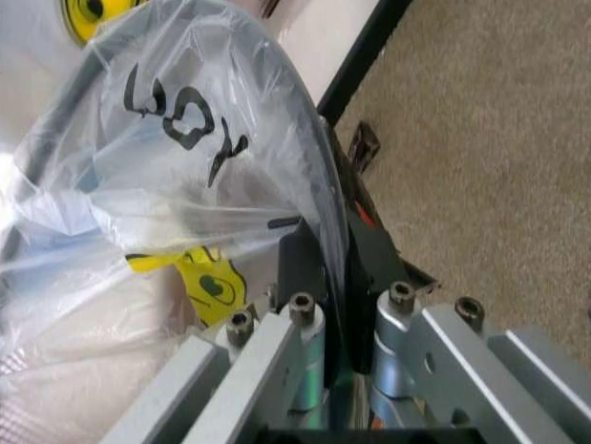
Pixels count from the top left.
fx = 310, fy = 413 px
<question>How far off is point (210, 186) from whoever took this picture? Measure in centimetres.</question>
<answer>14.3cm</answer>
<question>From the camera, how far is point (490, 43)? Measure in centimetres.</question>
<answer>38.5cm</answer>
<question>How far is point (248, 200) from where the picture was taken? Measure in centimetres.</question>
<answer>13.9cm</answer>
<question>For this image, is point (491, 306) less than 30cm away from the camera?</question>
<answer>no</answer>
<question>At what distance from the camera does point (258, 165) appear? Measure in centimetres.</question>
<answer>13.3cm</answer>
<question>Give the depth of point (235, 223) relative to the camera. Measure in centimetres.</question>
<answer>14.1cm</answer>
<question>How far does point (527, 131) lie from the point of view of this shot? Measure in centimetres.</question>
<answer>35.0cm</answer>
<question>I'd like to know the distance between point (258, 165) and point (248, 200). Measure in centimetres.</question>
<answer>1.3cm</answer>
